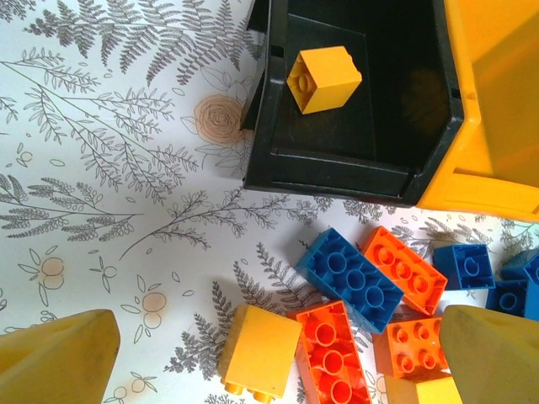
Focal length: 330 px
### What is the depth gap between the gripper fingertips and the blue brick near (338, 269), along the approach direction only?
98 millimetres

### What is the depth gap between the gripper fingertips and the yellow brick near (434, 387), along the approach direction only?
54 millimetres

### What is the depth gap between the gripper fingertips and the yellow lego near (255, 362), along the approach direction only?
44 millimetres

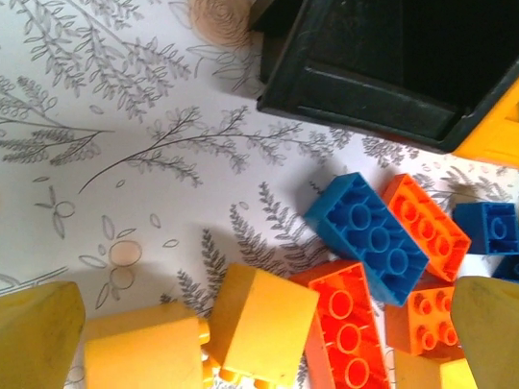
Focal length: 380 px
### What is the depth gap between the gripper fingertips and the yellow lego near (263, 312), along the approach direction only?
36 millimetres

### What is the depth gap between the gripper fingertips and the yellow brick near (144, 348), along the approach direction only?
17 millimetres

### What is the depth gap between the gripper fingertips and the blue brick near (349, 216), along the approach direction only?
83 millimetres

